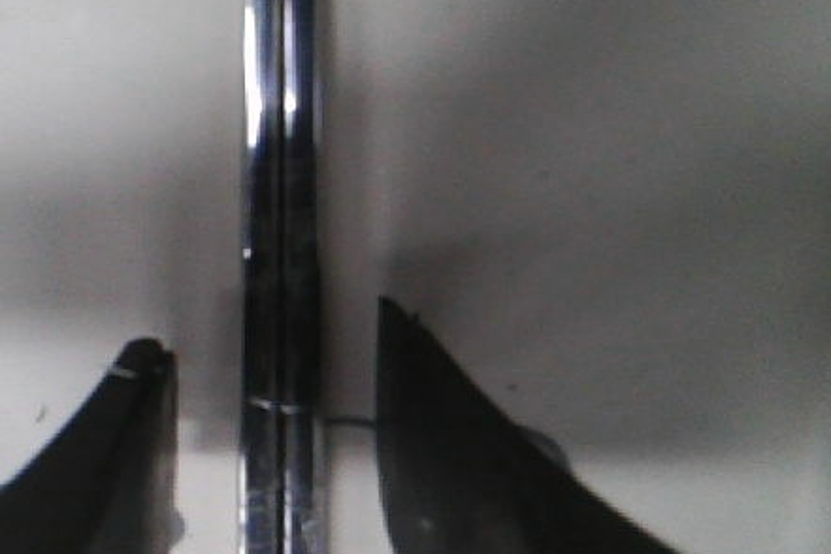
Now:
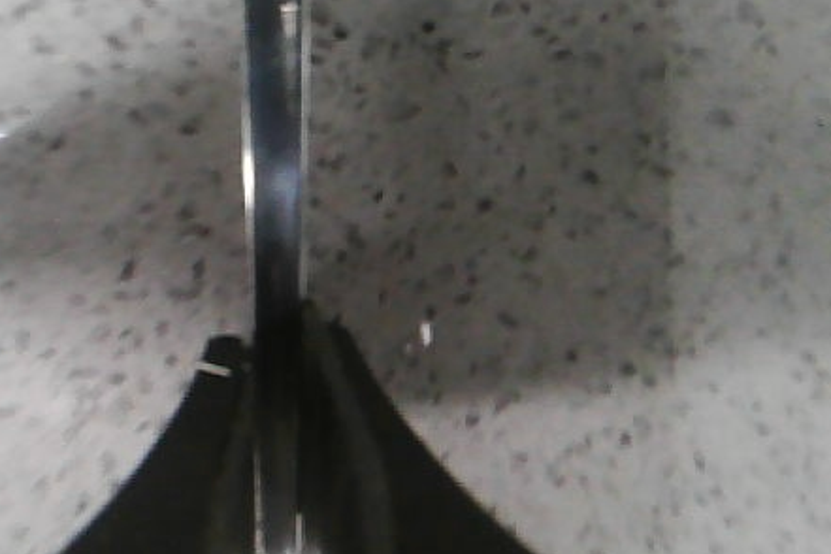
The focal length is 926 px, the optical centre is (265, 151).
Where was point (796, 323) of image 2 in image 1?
out of view
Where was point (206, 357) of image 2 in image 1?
on the gripper
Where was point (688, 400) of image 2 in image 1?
out of view
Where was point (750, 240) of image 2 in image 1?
out of view
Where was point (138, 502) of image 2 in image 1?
on the gripper
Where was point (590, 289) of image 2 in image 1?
out of view
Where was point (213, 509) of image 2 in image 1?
on the gripper
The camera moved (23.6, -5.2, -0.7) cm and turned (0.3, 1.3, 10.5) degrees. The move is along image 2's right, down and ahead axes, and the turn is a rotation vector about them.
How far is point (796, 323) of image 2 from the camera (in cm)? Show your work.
Same point in image 1: out of view, so can't triangulate
Depth ≈ 13.2 cm
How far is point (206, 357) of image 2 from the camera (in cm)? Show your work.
Same point in image 1: it moves with the camera, so can't triangulate
Depth ≈ 10.5 cm
